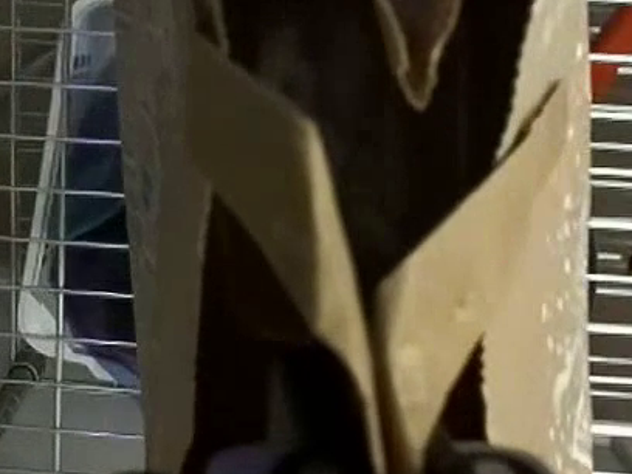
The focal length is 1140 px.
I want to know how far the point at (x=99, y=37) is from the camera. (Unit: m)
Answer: 0.814 metres
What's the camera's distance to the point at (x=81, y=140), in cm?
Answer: 80.2 centimetres
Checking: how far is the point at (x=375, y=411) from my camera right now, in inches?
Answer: 5.4 inches
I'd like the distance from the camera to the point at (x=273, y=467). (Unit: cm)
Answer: 13.0 centimetres
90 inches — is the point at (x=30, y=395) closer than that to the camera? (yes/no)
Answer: yes
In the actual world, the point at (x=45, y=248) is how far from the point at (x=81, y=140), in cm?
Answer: 9.8 centimetres
